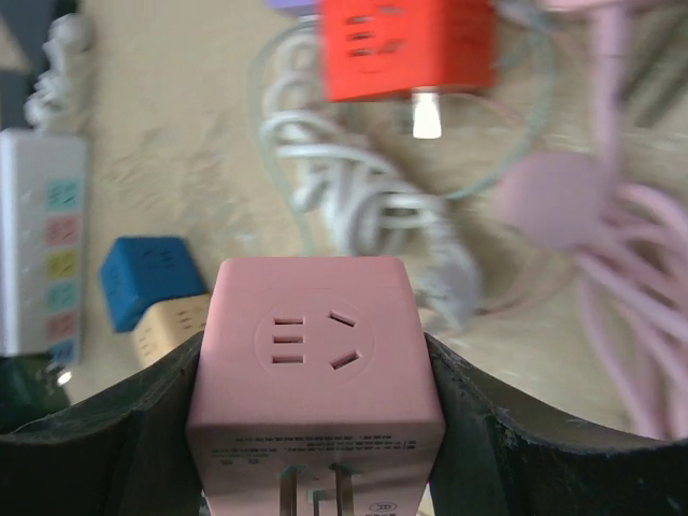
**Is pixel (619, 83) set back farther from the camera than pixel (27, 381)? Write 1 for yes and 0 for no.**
0

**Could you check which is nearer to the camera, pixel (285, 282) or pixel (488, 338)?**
Pixel (285, 282).

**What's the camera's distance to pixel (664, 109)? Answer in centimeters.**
Somewhere near 19.0 centimeters.

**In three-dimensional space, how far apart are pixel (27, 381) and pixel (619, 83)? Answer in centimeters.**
Best guess: 47.2 centimeters.

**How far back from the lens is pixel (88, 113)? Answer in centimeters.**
Somewhere near 47.8 centimeters.

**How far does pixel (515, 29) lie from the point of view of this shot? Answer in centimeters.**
Its depth is about 21.8 centimeters.

